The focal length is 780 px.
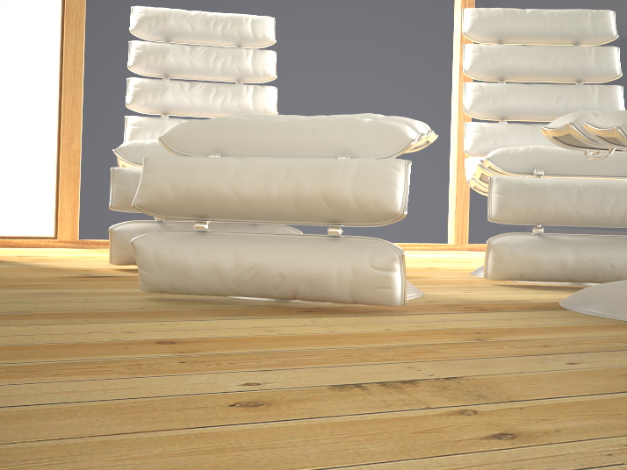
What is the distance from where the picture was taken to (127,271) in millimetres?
2269

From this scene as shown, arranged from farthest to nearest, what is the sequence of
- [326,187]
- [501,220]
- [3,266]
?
[3,266]
[501,220]
[326,187]

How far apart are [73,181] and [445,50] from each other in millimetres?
1903

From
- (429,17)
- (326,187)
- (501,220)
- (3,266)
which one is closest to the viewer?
(326,187)

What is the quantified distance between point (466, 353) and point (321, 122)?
0.69 metres

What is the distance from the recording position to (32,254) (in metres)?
2.83

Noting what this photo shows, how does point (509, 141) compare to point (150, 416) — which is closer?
point (150, 416)

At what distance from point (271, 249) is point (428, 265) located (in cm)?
141

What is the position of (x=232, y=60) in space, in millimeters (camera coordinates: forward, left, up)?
(2987, 313, 673)

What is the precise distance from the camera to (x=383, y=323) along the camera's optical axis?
138 cm

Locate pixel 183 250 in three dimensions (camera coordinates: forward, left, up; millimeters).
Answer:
(1568, 259, -30)

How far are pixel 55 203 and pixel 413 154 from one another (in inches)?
66.2

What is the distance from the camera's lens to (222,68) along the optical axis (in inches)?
118

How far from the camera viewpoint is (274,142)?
1.64 meters

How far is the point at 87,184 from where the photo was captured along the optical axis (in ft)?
10.8

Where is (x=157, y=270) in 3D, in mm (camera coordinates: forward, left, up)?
(1585, 314, -71)

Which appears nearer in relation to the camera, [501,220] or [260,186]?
[260,186]

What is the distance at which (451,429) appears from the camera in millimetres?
728

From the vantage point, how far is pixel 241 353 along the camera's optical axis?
1070 mm

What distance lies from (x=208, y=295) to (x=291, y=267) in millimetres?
199

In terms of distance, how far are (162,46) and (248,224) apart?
3.19 ft

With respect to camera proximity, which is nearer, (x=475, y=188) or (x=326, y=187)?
(x=326, y=187)

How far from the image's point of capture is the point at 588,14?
9.18 feet
